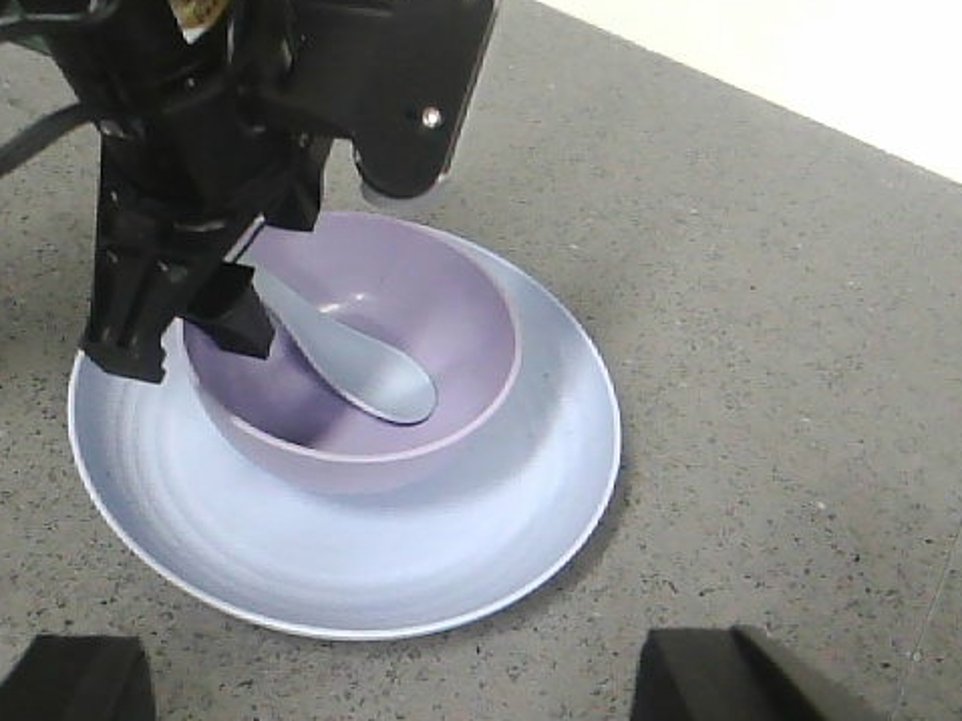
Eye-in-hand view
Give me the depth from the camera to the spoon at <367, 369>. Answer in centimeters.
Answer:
Depth: 43.2 cm.
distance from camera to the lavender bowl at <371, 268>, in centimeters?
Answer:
It's 44.7 cm away.
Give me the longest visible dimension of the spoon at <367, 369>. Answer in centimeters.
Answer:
It's 7.6 cm long.
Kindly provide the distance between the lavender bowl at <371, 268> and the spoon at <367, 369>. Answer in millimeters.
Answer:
It's about 48 mm.
